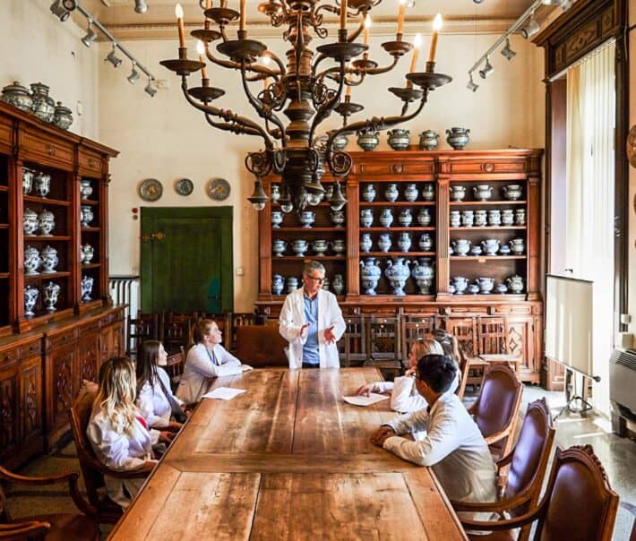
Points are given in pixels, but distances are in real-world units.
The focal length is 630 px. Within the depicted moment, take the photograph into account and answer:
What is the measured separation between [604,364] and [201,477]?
453cm

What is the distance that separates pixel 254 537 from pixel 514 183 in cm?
630

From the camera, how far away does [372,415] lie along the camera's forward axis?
3.22 meters

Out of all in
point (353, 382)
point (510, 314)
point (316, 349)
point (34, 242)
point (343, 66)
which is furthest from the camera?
point (510, 314)

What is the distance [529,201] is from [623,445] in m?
3.03

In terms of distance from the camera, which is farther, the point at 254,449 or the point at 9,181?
the point at 9,181

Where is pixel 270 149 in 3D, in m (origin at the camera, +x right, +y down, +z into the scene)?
(-0.24, -0.60, 3.10)

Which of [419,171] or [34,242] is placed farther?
[419,171]

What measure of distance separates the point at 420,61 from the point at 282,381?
16.0ft

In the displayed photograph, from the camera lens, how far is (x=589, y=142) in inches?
237

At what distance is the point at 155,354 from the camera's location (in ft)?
12.3

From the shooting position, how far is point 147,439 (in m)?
3.10

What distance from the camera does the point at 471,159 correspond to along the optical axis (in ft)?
23.2

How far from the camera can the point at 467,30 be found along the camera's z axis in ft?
24.2

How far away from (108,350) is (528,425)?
185 inches

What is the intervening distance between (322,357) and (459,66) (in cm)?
441

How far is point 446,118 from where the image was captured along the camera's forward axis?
7457 mm

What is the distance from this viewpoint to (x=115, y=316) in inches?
255

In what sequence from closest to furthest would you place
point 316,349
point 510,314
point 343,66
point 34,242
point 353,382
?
point 343,66 → point 353,382 → point 316,349 → point 34,242 → point 510,314

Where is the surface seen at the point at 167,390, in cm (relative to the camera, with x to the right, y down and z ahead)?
(-91, 73, 385)

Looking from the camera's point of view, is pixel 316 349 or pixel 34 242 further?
pixel 34 242

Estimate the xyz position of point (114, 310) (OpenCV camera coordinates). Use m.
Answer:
(-2.05, 0.40, 6.34)

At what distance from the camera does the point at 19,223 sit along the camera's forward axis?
473 cm
